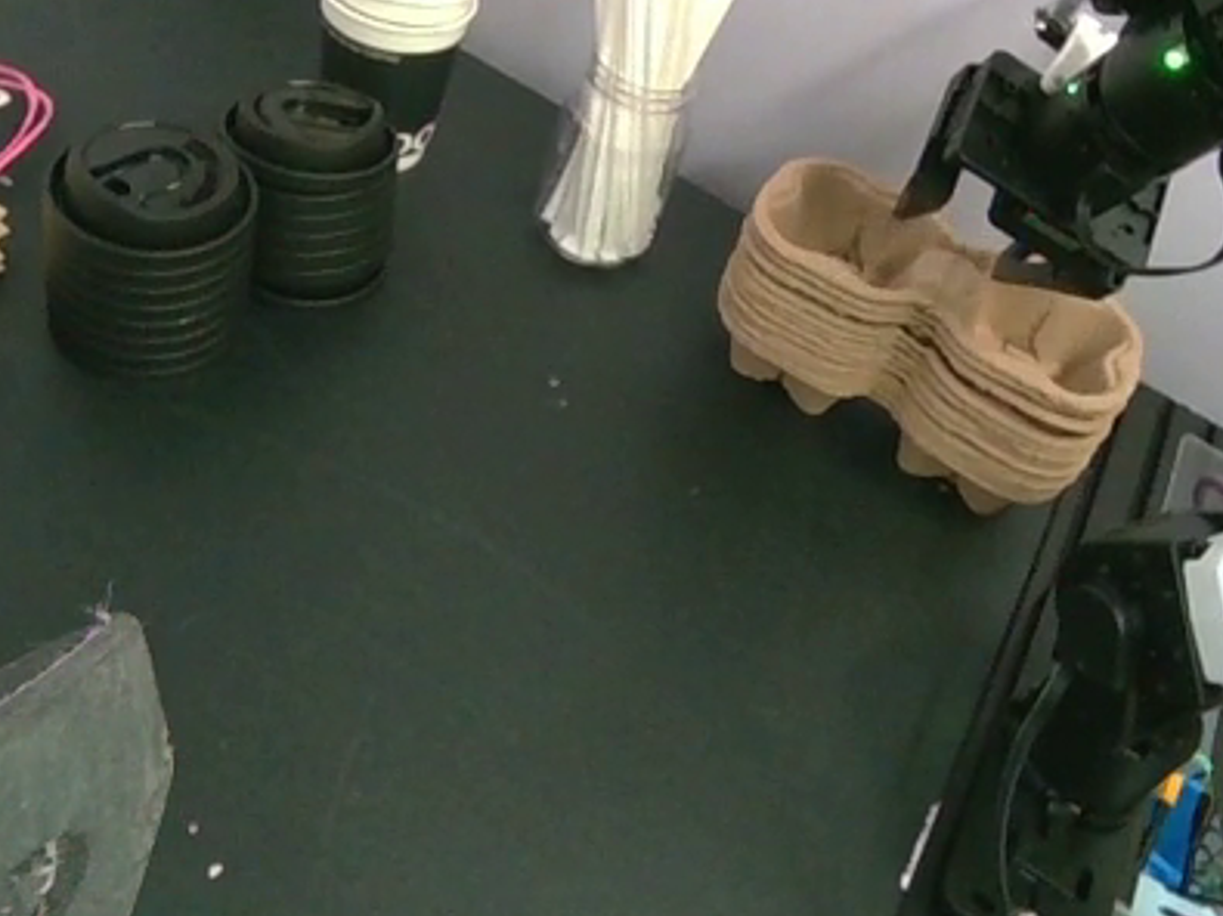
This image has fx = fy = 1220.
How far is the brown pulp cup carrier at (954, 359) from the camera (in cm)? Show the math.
True size ≈ 20.6 cm
Endpoints: (735, 247), (1104, 436)
Size in the image = √((1104 - 735)² + (436 - 247)²) = 415 px
Distance from the camera = focal length · true size / size in the image = 1220 · 20.6 / 415 = 60.6 cm
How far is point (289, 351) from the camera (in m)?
0.604
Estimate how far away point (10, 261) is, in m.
0.593
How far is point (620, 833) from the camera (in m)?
0.477
